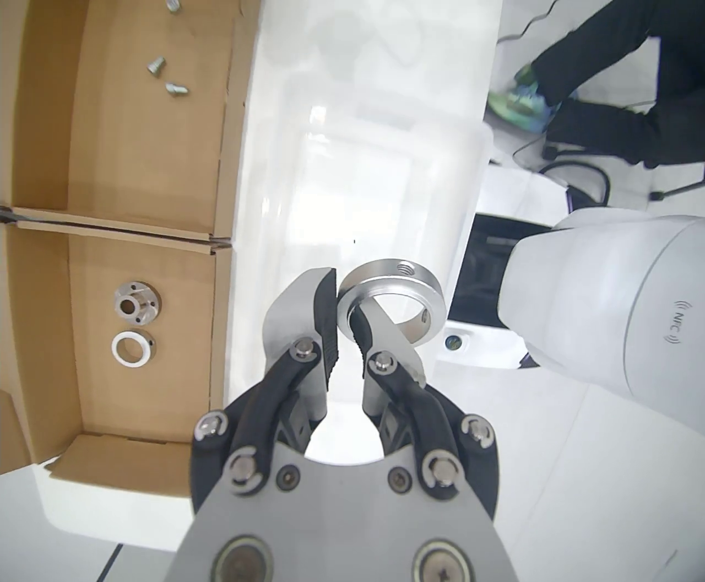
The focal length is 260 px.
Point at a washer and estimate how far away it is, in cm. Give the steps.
Pixel: (145, 340)
Edge pixels: (111, 348), (155, 348)
Apparent size = 155 − 111 = 44 px
Actual size ≈ 5.7 cm
Distance = focal length × actual size ÷ apparent size = 260 × 5.7 ÷ 44 = 33.7 cm
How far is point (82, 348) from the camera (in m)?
0.33
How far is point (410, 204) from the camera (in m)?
0.34
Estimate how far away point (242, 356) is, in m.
0.36
